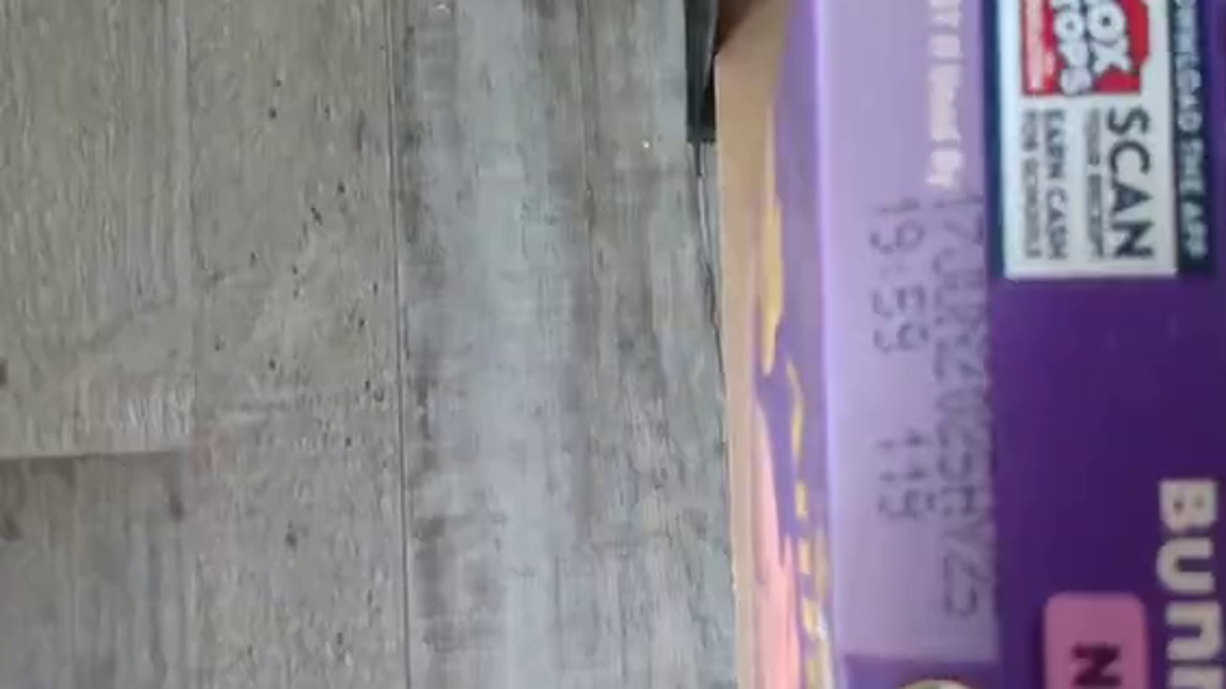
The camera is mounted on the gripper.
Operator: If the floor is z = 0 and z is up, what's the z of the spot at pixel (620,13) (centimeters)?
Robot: 0.0 cm
